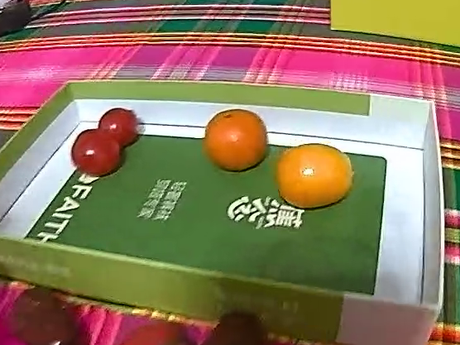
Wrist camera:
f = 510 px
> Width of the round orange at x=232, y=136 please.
3.6 cm
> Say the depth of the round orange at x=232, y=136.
27.9 cm
